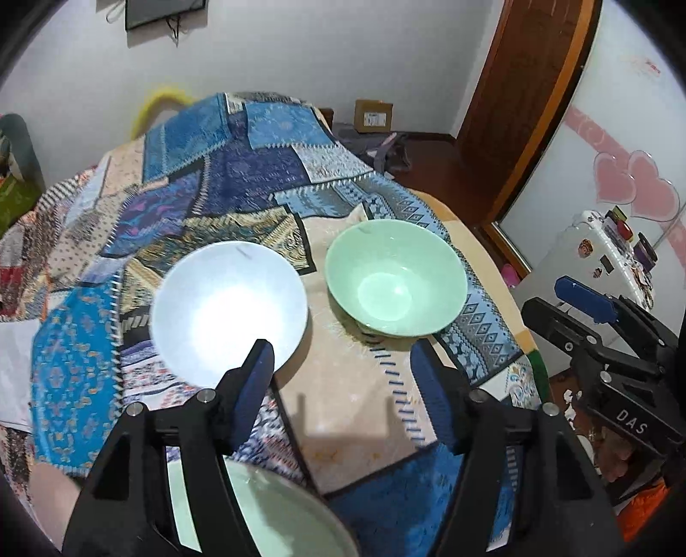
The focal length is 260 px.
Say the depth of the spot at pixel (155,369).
187 millimetres
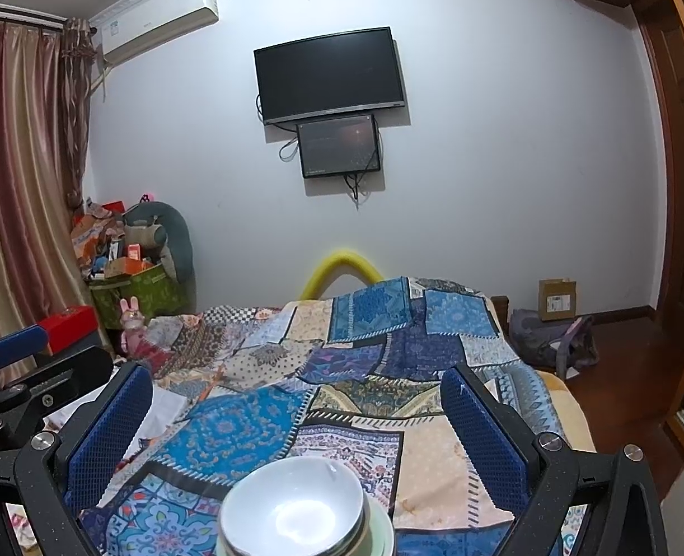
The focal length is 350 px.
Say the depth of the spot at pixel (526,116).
1437 millimetres
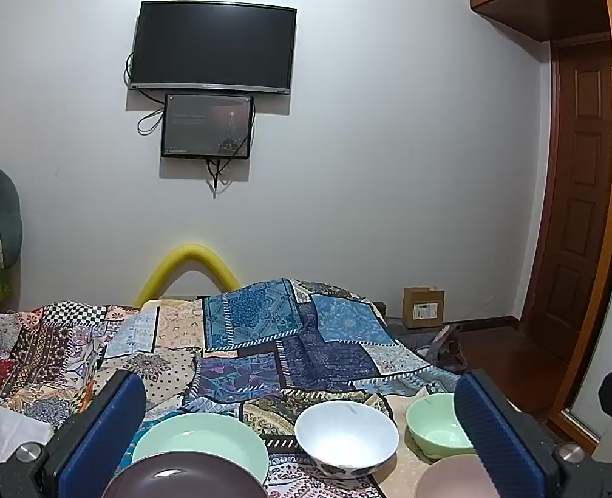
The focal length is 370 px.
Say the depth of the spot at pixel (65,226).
1446 millimetres
